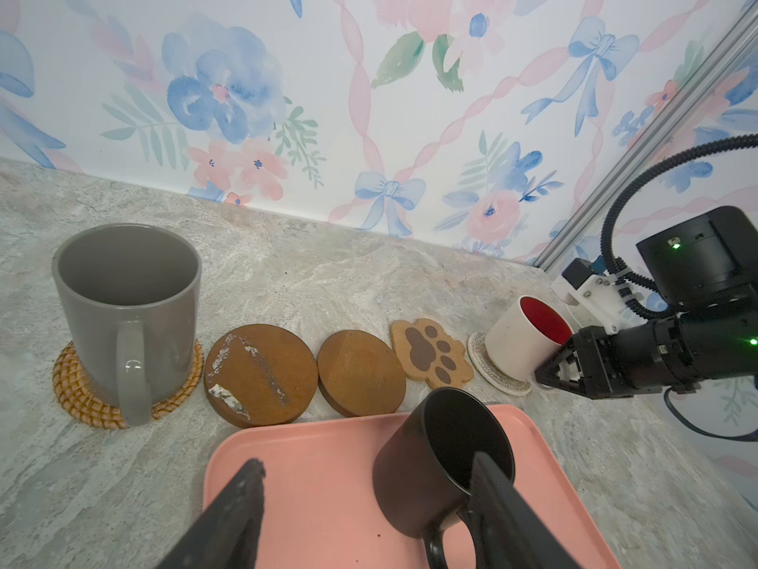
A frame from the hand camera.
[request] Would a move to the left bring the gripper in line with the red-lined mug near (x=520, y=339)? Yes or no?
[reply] no
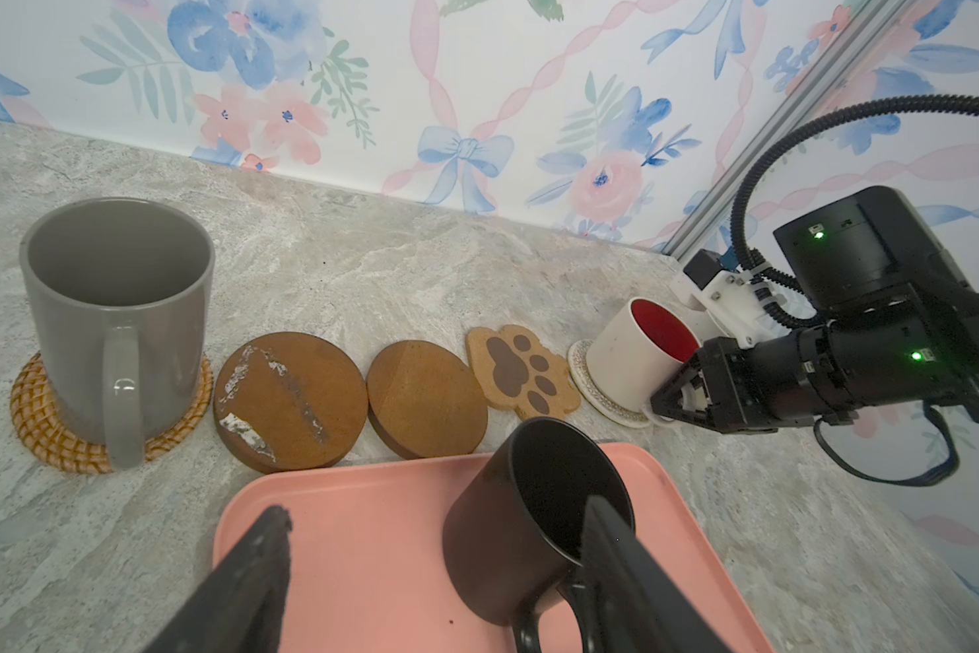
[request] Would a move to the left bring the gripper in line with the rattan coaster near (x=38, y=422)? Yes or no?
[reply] yes
